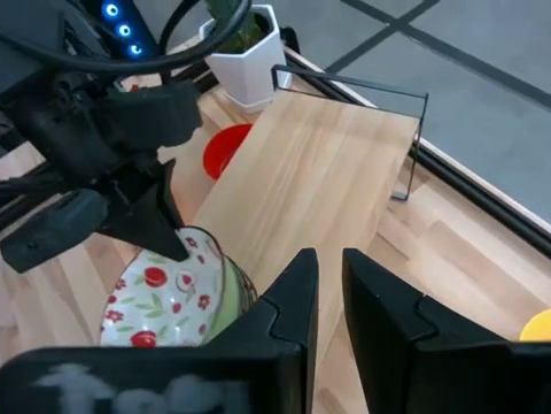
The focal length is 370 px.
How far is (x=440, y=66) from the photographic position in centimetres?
180.6

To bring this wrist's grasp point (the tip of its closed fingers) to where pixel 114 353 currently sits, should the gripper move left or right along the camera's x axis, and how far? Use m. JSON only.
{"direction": "left", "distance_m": 0.033}

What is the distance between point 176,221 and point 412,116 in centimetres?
30.0

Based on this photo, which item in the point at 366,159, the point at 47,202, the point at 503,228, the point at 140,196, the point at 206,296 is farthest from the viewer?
the point at 47,202

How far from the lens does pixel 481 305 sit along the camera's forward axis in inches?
17.42

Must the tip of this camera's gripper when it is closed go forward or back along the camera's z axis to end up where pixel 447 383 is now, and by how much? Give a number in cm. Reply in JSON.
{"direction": "back", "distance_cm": 5.7}

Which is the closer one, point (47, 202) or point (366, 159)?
point (366, 159)

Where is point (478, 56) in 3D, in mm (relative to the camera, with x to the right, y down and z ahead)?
(1016, -751, 1783)

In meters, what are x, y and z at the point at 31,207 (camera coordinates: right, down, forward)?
(-0.443, 0.001, 0.708)

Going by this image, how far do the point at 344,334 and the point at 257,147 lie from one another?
0.852 feet

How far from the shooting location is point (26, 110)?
22.7 centimetres

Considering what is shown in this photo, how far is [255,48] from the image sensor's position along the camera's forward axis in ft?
1.908

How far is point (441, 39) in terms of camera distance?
1907mm

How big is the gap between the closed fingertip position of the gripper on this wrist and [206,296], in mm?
204

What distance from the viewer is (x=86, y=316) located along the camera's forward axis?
0.570 m

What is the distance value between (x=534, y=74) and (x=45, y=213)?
6.767 feet

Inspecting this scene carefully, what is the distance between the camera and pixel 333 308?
0.344 meters

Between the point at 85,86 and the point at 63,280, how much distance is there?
0.470 meters

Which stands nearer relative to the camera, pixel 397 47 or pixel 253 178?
pixel 253 178

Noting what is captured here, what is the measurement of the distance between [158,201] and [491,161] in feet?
5.074

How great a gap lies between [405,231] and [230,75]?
0.382m

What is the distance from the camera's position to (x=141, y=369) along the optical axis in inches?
1.38

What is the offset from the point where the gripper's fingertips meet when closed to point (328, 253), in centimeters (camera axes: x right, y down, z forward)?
(3.6, 2.8, 26.5)

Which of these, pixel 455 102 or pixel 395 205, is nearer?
pixel 395 205

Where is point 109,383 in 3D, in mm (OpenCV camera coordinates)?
(-15, 16, 36)

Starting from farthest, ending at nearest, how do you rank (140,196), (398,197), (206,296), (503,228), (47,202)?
(47,202) > (398,197) > (503,228) > (206,296) > (140,196)

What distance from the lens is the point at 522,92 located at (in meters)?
1.610
